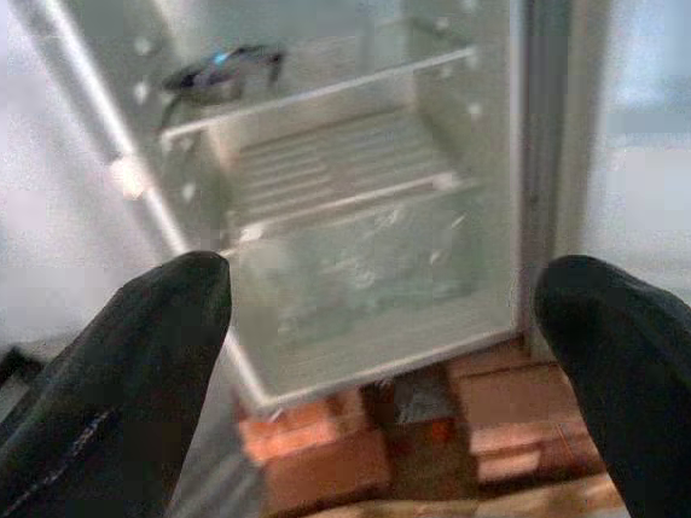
camera proximity point (556, 70) vs point (638, 339): point (638, 339)
distance from camera to point (146, 198): 0.499m
farther from viewpoint point (191, 302) vs point (329, 178): point (329, 178)
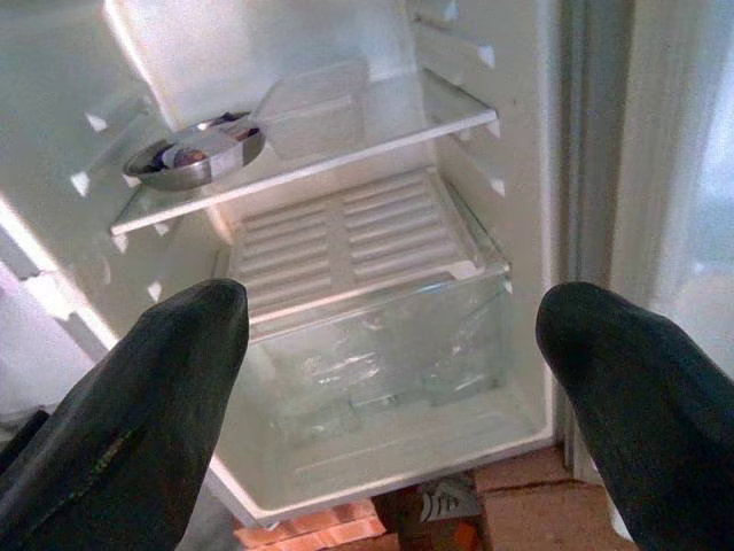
camera proximity point (79, 239) vs point (545, 455): point (79, 239)
distance from camera to point (611, 299): 0.084m
farther from viewpoint point (672, 62) vs point (184, 109): point (184, 109)
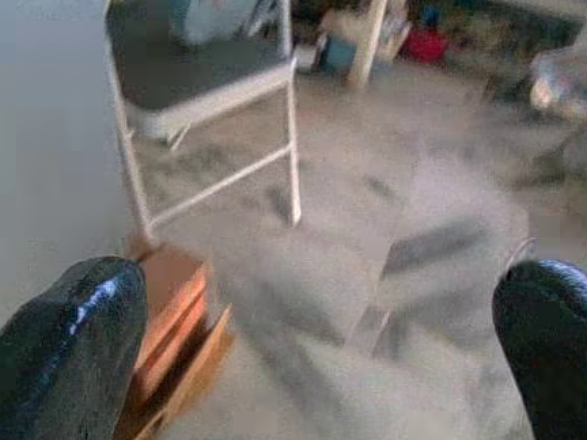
camera proximity point (322, 414) vs point (27, 394): point (27, 394)
distance from camera to point (536, 427): 0.089m
farther from viewpoint point (219, 29) vs point (544, 283): point (219, 29)
